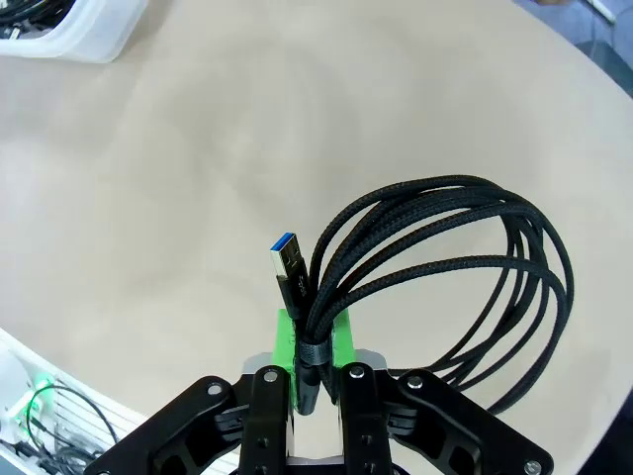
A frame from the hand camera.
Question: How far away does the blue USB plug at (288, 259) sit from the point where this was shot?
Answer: approx. 133 mm

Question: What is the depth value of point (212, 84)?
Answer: approx. 305 mm

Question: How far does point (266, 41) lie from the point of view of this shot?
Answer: approx. 300 mm

